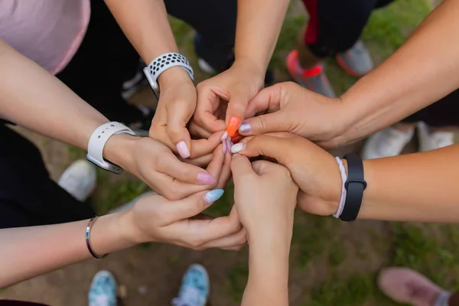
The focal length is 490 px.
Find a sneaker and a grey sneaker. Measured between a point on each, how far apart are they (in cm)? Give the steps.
Sneaker: pixel (386, 143), depth ≈ 131.5 cm
Grey sneaker: pixel (309, 76), depth ≈ 139.8 cm
Gap across the image ≈ 27.6 cm
Depth gap = 139.8 − 131.5 = 8.3 cm
Straight-line distance = √(gap across the image² + depth gap²) = √(27.6² + 8.3²) = 28.8 cm
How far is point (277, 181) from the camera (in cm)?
79.3
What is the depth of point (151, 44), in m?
0.87
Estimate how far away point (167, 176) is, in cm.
80.2
